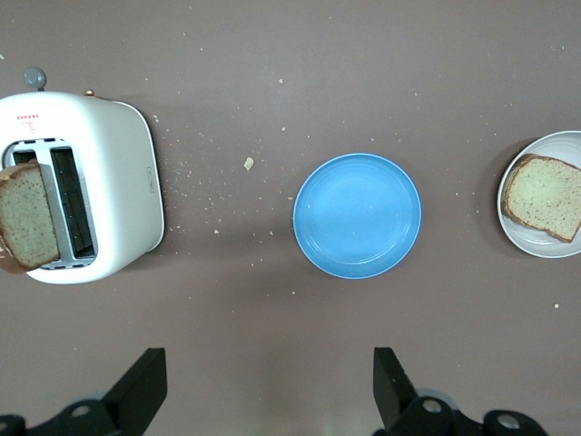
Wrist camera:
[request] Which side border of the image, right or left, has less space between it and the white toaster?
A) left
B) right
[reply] A) left
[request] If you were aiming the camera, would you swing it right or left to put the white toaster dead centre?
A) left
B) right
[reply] A) left
